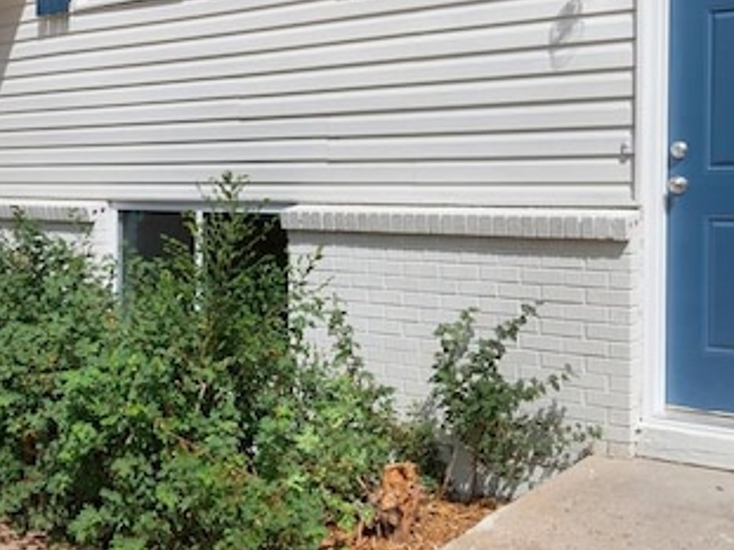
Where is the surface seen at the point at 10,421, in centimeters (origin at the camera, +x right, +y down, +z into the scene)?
(-139, 57, 396)

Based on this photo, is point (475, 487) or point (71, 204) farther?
point (71, 204)

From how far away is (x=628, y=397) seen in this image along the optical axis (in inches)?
143

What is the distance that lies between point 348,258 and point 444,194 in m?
0.64

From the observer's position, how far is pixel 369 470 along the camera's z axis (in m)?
3.68

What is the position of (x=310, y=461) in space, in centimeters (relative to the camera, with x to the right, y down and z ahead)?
(-19, 66, 341)

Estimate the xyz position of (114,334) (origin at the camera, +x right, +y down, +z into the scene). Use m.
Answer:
(-1.00, 0.23, 3.94)

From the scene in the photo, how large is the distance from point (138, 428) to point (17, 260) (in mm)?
2141

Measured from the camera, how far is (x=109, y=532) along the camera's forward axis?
3.76m

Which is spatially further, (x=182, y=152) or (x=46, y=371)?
(x=182, y=152)

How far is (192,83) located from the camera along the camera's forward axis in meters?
5.43

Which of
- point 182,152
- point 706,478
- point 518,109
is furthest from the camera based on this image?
point 182,152

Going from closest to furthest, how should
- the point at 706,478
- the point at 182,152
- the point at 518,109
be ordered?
the point at 706,478, the point at 518,109, the point at 182,152

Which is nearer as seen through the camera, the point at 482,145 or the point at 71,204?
the point at 482,145

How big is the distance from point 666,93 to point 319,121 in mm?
1871

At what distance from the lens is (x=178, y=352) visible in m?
3.53

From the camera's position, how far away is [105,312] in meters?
4.27

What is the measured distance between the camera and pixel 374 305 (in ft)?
14.9

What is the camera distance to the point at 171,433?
3.38 m

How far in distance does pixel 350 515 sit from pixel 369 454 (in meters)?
0.40

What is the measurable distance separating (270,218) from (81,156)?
1.64 metres

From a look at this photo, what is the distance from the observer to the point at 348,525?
3.25 meters

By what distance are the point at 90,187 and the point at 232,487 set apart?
341 cm
